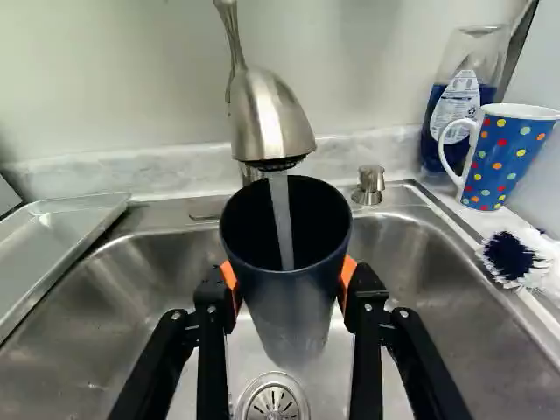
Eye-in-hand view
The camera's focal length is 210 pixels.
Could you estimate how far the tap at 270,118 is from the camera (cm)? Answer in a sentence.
It's 11.3 centimetres away.
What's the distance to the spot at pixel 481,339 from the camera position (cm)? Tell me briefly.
20.4 centimetres from the camera.
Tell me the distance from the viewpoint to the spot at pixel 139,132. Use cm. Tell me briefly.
Somewhere near 38.1 centimetres.
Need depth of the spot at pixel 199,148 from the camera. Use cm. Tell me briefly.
Depth: 38.6 centimetres.
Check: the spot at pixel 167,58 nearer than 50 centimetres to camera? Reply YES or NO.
YES.
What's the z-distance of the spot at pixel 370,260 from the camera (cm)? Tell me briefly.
About 34.3 centimetres.
